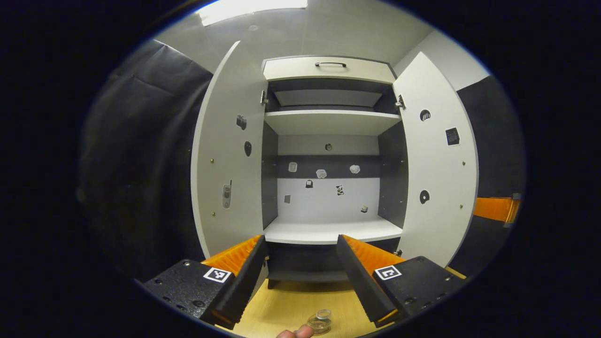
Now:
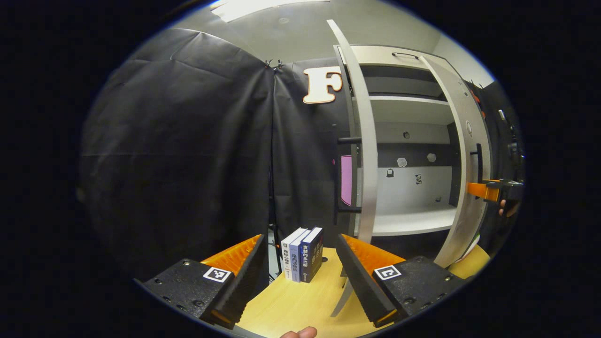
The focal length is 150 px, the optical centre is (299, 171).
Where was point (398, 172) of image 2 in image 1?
[318, 183]
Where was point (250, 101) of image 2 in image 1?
[190, 113]
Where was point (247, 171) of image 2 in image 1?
[181, 178]
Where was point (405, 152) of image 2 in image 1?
[327, 163]
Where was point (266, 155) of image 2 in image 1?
hidden
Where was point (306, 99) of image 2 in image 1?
hidden
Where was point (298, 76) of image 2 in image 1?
hidden
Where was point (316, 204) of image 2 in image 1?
hidden
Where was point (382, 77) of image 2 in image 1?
[304, 90]
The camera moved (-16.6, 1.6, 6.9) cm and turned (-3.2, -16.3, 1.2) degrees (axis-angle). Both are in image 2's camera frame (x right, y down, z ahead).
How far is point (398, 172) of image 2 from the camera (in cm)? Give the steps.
In image 1: (318, 183)
Lens distortion: too large to triangulate
Estimated depth ≈ 54.5 cm
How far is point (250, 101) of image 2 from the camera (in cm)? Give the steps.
In image 1: (190, 113)
Lens distortion: too large to triangulate
Estimated depth ≈ 63.0 cm
